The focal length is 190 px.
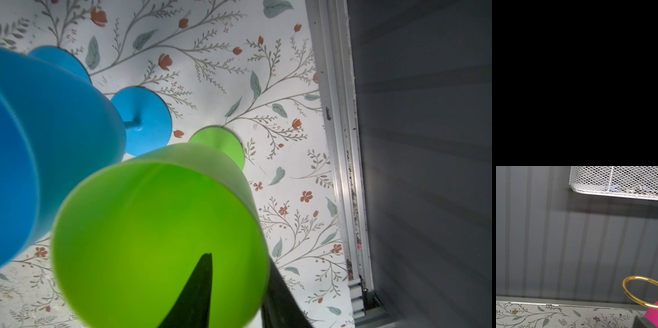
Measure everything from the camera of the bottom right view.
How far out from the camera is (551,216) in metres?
0.530

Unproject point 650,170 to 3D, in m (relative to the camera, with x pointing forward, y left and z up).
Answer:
(0.403, -0.144, 0.147)

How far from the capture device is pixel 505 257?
561mm

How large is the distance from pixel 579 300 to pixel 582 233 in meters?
0.230

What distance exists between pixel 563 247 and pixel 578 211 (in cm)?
11.2

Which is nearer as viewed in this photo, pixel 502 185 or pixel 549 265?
pixel 502 185

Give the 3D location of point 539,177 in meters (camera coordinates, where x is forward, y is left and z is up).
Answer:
(0.476, 0.099, 0.171)

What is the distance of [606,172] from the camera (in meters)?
0.376

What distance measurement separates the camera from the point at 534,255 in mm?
576

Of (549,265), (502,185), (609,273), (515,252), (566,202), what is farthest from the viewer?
(609,273)

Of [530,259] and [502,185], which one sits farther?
[530,259]

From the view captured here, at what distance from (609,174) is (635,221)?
0.236 m

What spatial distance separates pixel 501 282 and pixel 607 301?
357mm

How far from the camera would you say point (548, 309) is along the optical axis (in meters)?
0.589

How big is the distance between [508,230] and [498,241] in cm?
4.6

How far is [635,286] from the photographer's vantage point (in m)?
0.688

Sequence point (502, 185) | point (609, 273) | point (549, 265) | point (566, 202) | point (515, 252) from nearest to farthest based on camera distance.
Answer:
1. point (502, 185)
2. point (566, 202)
3. point (515, 252)
4. point (549, 265)
5. point (609, 273)

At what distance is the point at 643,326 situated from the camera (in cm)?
9.8

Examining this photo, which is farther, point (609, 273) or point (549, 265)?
point (609, 273)

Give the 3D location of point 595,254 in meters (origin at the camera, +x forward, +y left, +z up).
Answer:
(0.611, -0.052, -0.019)

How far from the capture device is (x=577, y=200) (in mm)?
523

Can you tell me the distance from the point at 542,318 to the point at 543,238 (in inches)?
8.36

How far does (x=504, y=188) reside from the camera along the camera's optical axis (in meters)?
0.470
